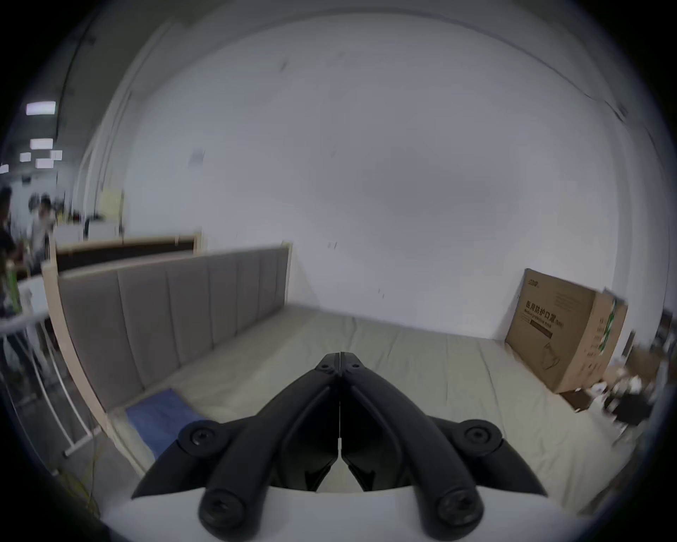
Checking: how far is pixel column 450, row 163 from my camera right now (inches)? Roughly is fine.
38
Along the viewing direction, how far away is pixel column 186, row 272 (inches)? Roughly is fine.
20
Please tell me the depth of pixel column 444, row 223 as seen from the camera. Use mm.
1022
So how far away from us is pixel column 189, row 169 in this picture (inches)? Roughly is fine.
53
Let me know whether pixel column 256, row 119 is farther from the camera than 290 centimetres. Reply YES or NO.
NO
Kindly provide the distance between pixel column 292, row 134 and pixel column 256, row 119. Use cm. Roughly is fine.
43
